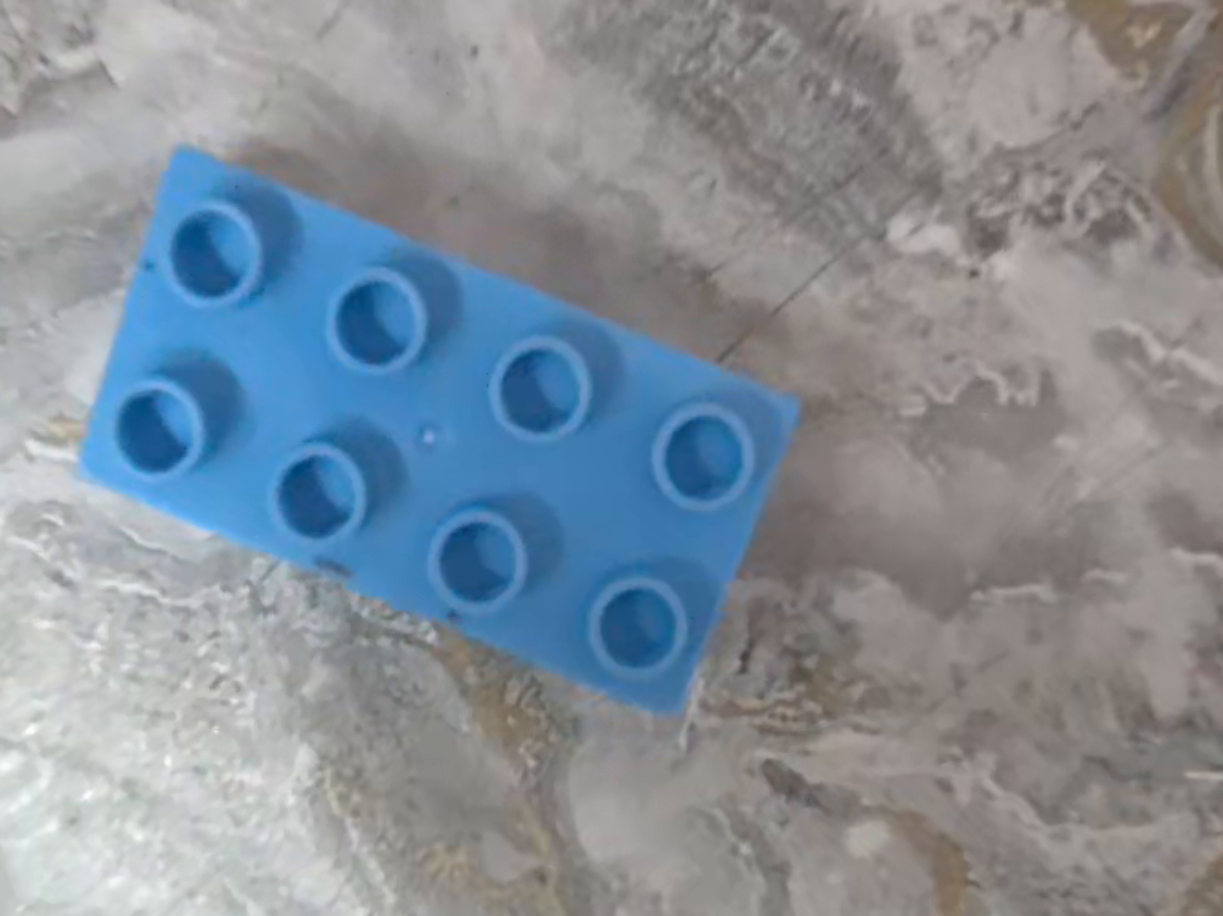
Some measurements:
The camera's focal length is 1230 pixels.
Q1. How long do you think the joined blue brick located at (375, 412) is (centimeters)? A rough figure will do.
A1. 6cm

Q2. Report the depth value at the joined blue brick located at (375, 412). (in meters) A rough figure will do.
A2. 0.12m

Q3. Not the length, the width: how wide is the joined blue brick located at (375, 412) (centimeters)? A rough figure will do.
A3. 3cm

